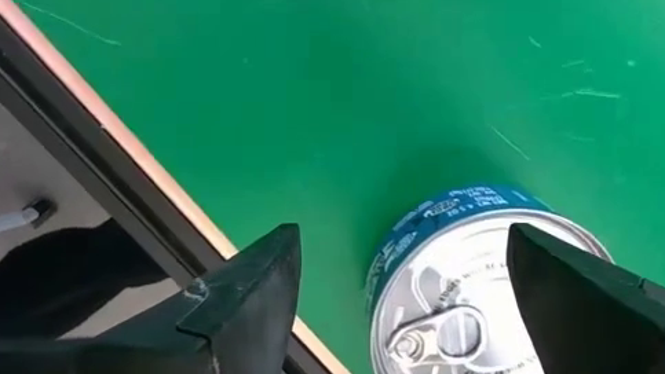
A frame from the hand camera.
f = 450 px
camera depth of pixel (598, 90): 156 millimetres
camera-to-pixel (617, 73) distance: 155 millimetres
pixel (617, 73) to pixel (40, 22) dist: 201 millimetres
lens-to-pixel (267, 206) distance: 171 millimetres
pixel (201, 183) depth value: 168 millimetres
camera depth of pixel (152, 85): 158 millimetres
